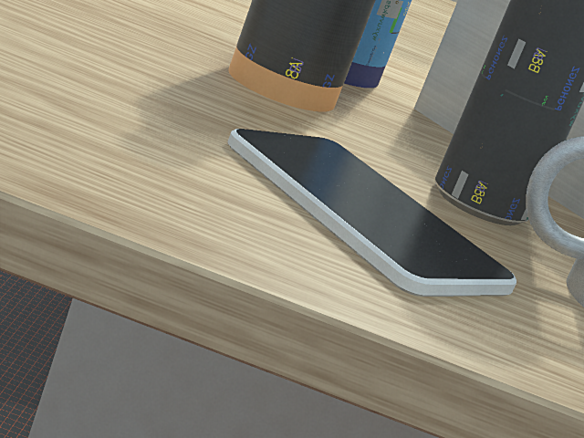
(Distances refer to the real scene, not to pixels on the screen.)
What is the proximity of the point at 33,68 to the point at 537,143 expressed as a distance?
246mm

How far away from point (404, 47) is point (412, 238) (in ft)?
1.49

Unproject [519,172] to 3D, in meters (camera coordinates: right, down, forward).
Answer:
(0.112, -0.023, 0.592)

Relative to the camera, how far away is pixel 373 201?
21.45 inches

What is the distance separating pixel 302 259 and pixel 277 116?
0.611ft

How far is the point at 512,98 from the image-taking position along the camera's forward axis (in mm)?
582

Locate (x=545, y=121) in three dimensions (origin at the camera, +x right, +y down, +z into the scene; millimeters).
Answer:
(123, -47, 583)

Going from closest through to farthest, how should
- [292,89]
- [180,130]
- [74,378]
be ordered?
[180,130], [292,89], [74,378]

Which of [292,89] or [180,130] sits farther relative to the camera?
[292,89]

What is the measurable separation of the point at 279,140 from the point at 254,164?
0.101ft

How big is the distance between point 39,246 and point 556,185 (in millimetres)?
350

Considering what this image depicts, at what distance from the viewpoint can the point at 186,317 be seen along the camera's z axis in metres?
0.44

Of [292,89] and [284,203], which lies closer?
[284,203]

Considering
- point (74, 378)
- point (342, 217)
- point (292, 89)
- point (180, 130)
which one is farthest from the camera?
point (74, 378)

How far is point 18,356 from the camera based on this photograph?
1.97 metres

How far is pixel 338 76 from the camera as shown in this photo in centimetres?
68.0

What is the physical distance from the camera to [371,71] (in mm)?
772

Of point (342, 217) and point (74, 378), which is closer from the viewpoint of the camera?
point (342, 217)

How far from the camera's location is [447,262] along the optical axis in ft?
1.66

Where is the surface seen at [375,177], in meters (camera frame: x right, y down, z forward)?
(0.040, -0.020, 0.579)

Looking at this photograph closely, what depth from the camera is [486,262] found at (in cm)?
52.2

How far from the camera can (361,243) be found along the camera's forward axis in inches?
19.55

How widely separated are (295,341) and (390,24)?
369 millimetres
